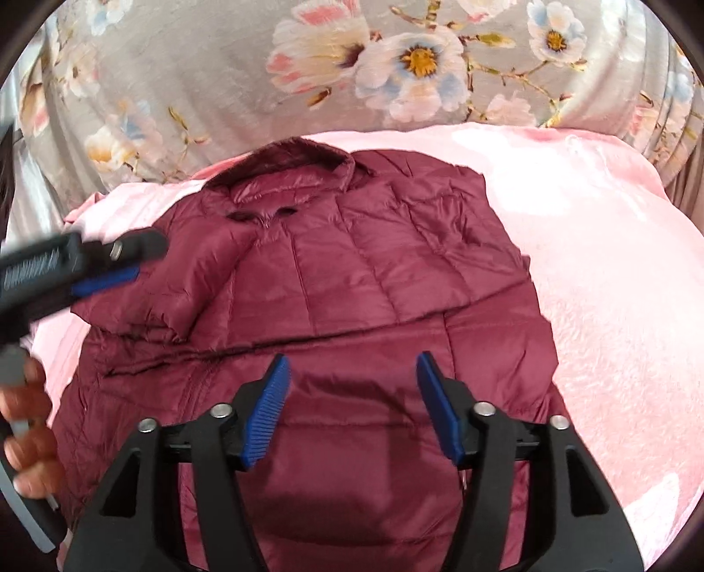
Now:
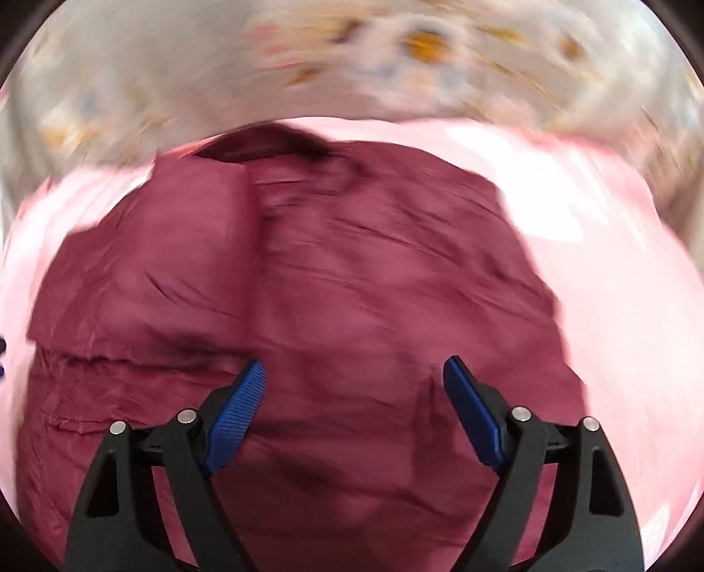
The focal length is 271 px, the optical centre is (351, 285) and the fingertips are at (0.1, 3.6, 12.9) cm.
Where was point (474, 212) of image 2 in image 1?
[457, 196]
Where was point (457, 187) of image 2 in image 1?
[445, 178]
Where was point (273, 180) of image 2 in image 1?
[298, 186]
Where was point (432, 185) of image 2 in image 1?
[424, 178]
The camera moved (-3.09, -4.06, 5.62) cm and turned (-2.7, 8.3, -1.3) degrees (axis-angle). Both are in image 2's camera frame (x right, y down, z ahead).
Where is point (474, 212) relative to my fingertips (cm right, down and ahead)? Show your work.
Same point in image 1: (457, 196)
Lens distortion: significant, but it mostly cancels in the depth
With the camera's turn undone = (457, 196) rotated by (2.7, -8.3, 1.3) degrees = (417, 188)
Parallax in x = 417 - 474 = -57 px
Pixels from centre = 417 - 351 = 66 px
Depth = (focal length * move right - pixels from centre * move ahead) / parallax = (271 * (-3.09) - 66 * 5.62) / (-57) = (-837.39 - 370.92) / (-57) = -1208.31 / (-57) = 21.2 cm
Right of the camera ≈ 10.7 cm
Down from the camera ≈ -6.3 cm
Offset = (right, down, depth) - fingertips = (10.7, -6.3, 21.2) - (0.1, 3.6, 12.9) = (10.6, -9.9, 8.3) cm
If I closed now, would that point be between the fingertips? no
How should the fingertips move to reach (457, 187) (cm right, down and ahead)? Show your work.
Same point in image 1: (445, 178)
Lens distortion: significant, but it mostly cancels in the depth
With the camera's turn undone = (445, 178) rotated by (2.7, -8.3, 1.3) degrees = (407, 169)
Parallax in x = 407 - 457 = -50 px
Pixels from centre = 407 - 351 = 56 px
Depth = (focal length * move right - pixels from centre * move ahead) / parallax = (271 * (-3.09) - 56 * 5.62) / (-50) = (-837.39 - 314.72) / (-50) = -1152.11 / (-50) = 23.0 cm
Right of the camera ≈ 10.1 cm
Down from the camera ≈ -9.2 cm
Offset = (right, down, depth) - fingertips = (10.1, -9.2, 23.0) - (0.1, 3.6, 12.9) = (10.0, -12.8, 10.1) cm
If I closed now, would that point be between the fingertips? no
